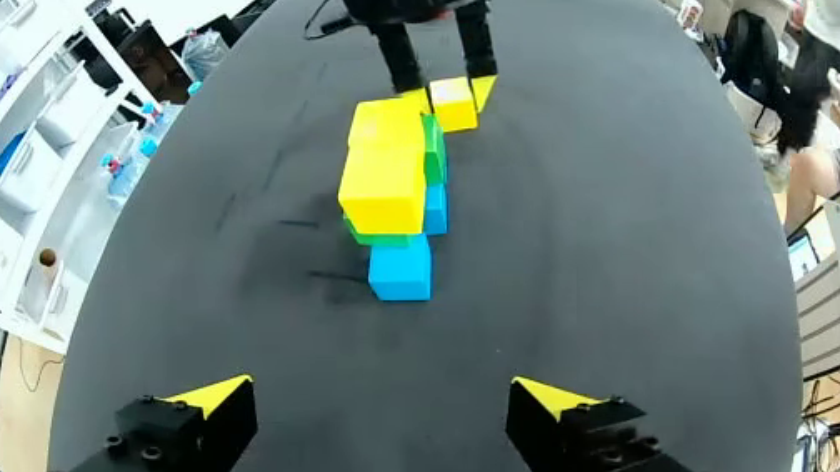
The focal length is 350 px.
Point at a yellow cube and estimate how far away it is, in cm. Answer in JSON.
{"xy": [384, 180], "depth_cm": 14.1}
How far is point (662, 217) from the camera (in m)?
0.19
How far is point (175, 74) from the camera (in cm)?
148.4
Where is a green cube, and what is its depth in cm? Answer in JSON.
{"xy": [435, 162], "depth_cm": 18.8}
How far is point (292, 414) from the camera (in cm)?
19.3
